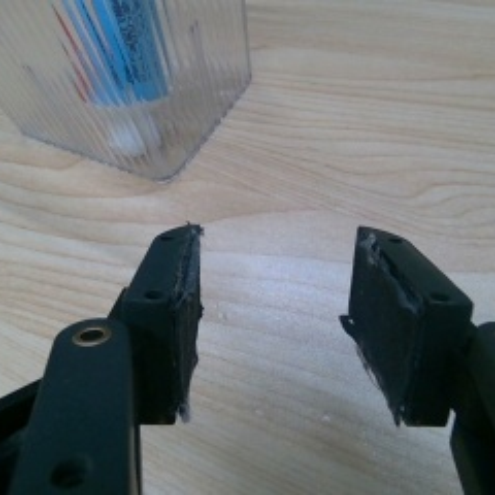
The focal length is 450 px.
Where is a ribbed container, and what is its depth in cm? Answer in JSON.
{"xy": [114, 77], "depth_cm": 15.2}
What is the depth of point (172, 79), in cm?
16.8
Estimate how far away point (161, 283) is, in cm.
7.9
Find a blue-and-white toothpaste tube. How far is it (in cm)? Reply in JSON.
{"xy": [118, 29], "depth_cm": 13.9}
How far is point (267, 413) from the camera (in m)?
0.14
